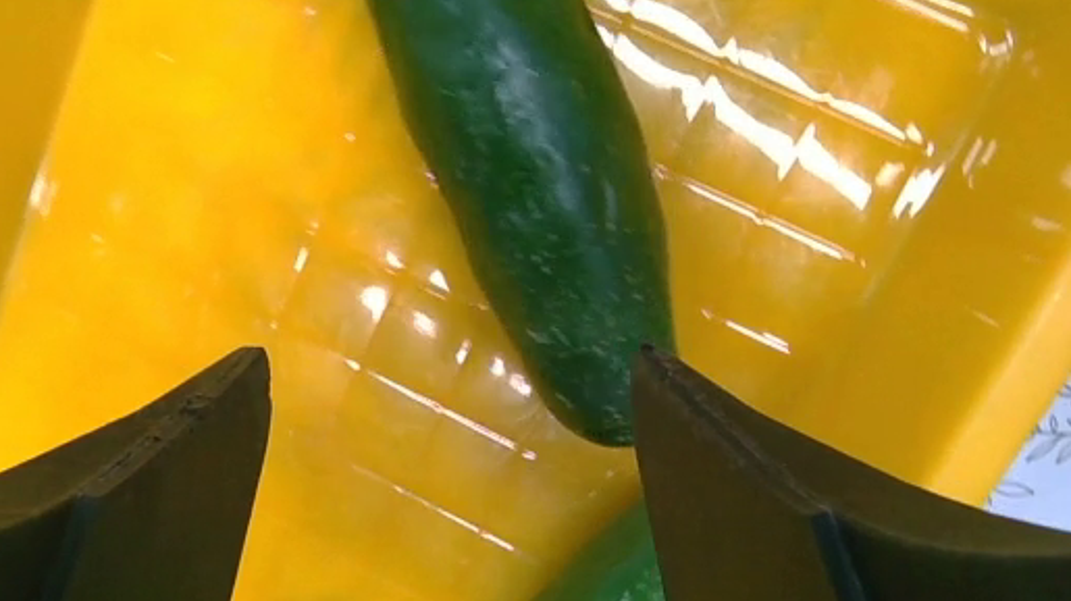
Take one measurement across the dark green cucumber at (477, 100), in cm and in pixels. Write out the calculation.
True size ≈ 4.5 cm
Edges: (410, 132), (601, 44)
Size in pixels = sqrt((601 - 410)^2 + (132 - 44)^2) = 210 px
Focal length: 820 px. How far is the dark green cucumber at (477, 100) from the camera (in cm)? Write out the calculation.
Depth = focal length * true size / size in pixels = 820 * 4.5 / 210 = 17.6 cm
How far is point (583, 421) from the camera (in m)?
0.182
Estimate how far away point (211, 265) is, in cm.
23.1
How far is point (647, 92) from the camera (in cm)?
19.9
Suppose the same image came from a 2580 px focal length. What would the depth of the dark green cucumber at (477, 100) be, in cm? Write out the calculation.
Depth = focal length * true size / size in pixels = 2580 * 4.5 / 210 = 55.3 cm
